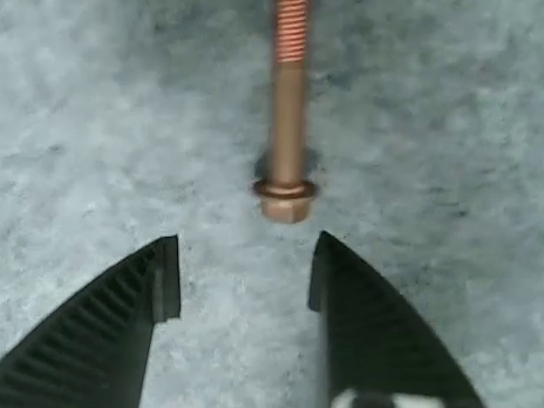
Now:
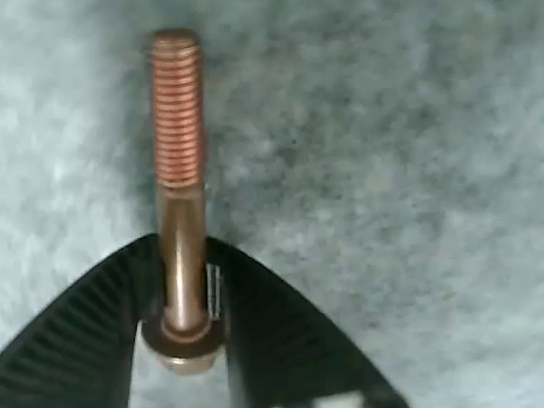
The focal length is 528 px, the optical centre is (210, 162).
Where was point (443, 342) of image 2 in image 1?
[531, 215]
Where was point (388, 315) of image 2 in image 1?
[472, 201]
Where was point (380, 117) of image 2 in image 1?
[394, 32]
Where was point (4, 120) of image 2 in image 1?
[140, 120]
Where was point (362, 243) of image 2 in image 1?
[423, 139]
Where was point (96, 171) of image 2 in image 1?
[209, 140]
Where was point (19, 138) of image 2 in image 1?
[152, 131]
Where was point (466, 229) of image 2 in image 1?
[499, 101]
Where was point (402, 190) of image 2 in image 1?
[435, 84]
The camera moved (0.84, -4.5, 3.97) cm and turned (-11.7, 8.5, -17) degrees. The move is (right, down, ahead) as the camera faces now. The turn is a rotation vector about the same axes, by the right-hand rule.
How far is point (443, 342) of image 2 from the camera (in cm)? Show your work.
Same point in image 1: (531, 215)
Lens distortion: small
Corrected for the turn = (531, 215) rotated by (11.7, -8.5, 17) degrees = (418, 181)
Parallax in y = 181 − 342 = -161 px
Pixels from centre = 181 − 162 = 19 px
Depth = (focal length × move down − pixels from centre × move ahead) ÷ parallax = (528 × (-4.5) − 19 × 3.97) ÷ (-161) = (-2376 − 75.43) ÷ (-161) = -2451.43 ÷ (-161) = 15.2 cm
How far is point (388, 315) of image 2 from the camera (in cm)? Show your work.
Same point in image 1: (472, 201)
Lens distortion: small
Corrected for the turn = (472, 201) rotated by (11.7, -8.5, 17) degrees = (374, 154)
Parallax in y = 154 − 315 = -161 px
Pixels from centre = 154 − 162 = -8 px
Depth = (focal length × move down − pixels from centre × move ahead) ÷ parallax = (528 × (-4.5) − (-8) × 3.97) ÷ (-161) = (-2376 − (-31.76)) ÷ (-161) = -2344.24 ÷ (-161) = 14.6 cm
